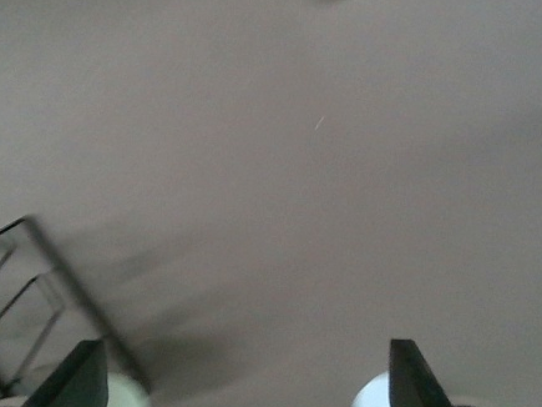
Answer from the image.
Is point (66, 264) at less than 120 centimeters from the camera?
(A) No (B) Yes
B

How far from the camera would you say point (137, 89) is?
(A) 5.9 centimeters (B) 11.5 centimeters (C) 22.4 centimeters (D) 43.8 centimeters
D

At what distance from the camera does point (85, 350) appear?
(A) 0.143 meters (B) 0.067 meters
A

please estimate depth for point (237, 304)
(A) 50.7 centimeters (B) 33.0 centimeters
A

